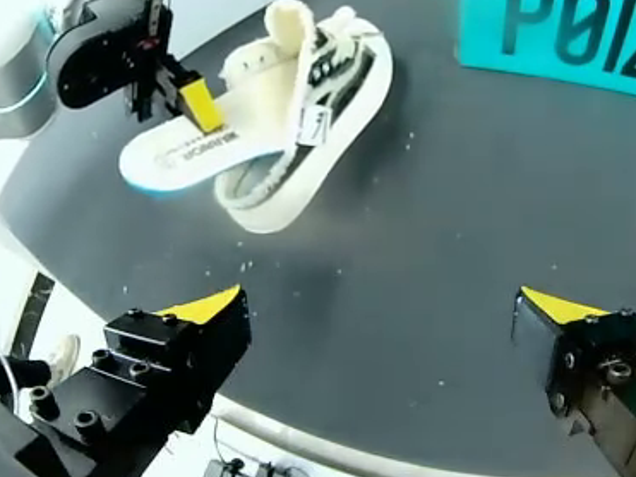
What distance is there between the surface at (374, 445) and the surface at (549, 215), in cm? 22 centimetres
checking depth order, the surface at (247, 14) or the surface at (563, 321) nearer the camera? the surface at (563, 321)
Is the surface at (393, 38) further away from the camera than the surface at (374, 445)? yes
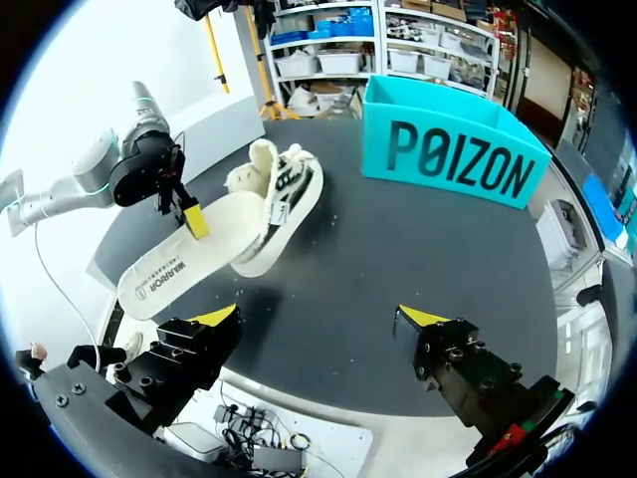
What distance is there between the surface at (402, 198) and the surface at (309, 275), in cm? 22 centimetres
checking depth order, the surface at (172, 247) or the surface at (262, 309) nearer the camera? the surface at (172, 247)
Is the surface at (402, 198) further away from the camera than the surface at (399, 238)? yes
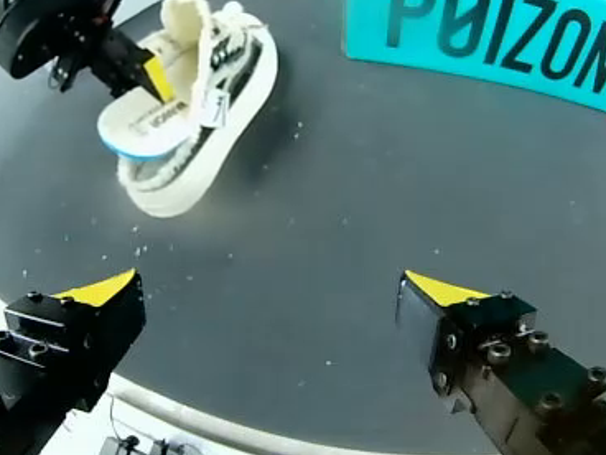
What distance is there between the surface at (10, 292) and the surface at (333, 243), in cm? 32 centimetres
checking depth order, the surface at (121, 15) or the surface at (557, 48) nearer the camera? the surface at (557, 48)
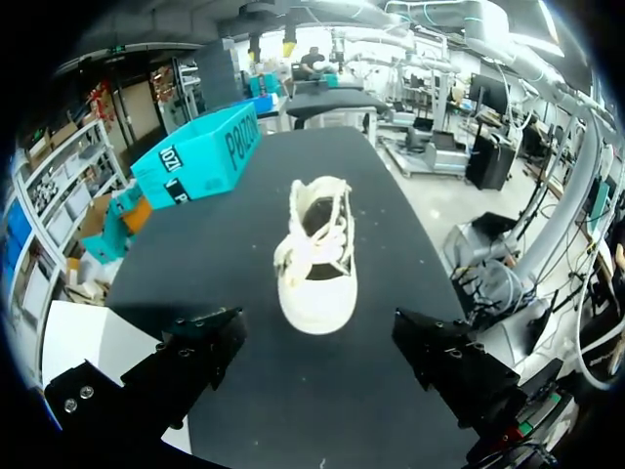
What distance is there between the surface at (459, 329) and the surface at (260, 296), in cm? 25 centimetres
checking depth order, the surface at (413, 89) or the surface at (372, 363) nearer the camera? the surface at (372, 363)
